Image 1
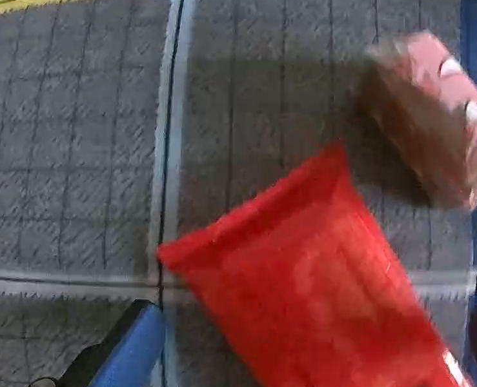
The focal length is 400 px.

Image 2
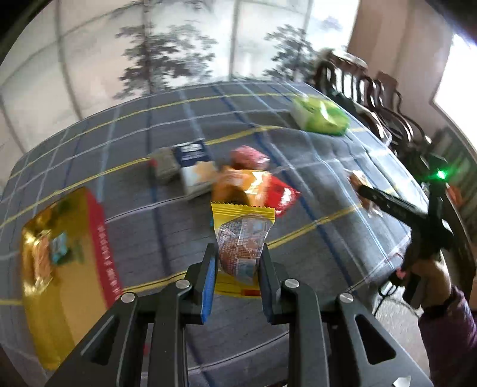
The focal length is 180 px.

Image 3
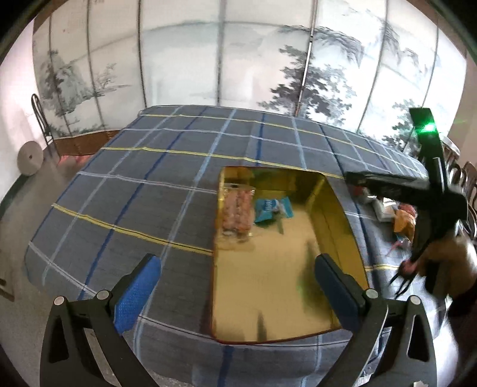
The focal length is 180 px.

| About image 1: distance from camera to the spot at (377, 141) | 0.117 metres |
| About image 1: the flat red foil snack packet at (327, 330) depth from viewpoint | 0.102 metres |
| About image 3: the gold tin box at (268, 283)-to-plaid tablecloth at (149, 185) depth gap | 0.103 metres |
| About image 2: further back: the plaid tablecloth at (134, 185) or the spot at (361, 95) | the spot at (361, 95) |
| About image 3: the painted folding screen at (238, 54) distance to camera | 0.789 metres |
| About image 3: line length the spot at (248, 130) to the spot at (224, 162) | 0.170 metres |
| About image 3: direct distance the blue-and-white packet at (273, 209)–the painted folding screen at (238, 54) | 1.003 metres |
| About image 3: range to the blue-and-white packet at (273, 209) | 0.259 metres |
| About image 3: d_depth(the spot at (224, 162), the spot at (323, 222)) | 0.092 metres |
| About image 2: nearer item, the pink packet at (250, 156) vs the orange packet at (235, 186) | the orange packet |
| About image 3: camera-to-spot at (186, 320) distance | 0.172 metres |
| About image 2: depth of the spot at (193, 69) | 0.836 metres |
